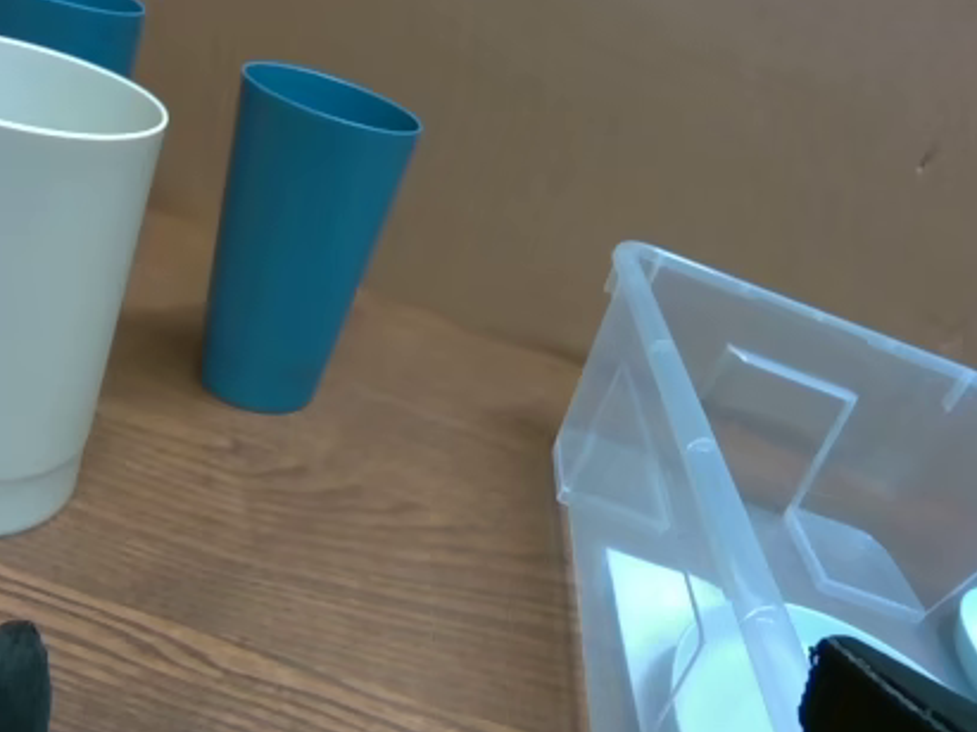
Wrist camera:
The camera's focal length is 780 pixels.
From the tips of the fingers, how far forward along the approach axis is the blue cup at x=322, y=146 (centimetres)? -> About 28.1 centimeters
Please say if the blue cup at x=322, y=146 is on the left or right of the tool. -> Left
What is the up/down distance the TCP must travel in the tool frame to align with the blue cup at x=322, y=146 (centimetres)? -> Up 1.9 centimeters
